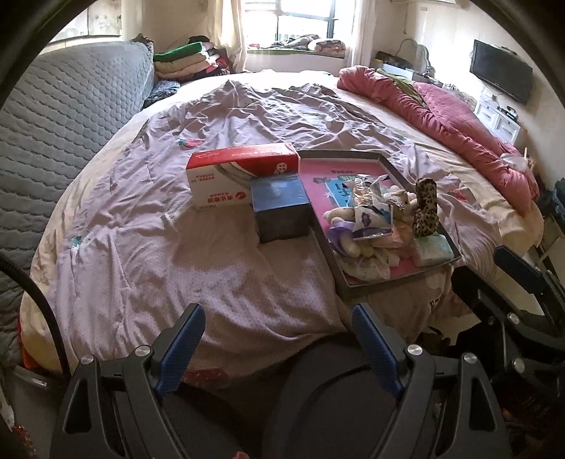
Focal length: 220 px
Find the distance between point [215, 90] and the camera. Answer in metres. Round it. Leave out the unit.
0.66
Is point [207, 233] more distant from the camera than 0.4 metres? Return a boolean.
False
Need depth of point [154, 273] from the camera. Answer in metres. Round it. Leave out the unit.
0.26
Is point [324, 182] nearer than 0.3 metres to the camera or not? Return a boolean.
False
Are the camera and point [266, 91] less than 0.6 metres apart? Return a boolean.
False
What's the 3D distance point [270, 275] to point [215, 90] in metres? Round it. Leave out the unit.
0.79
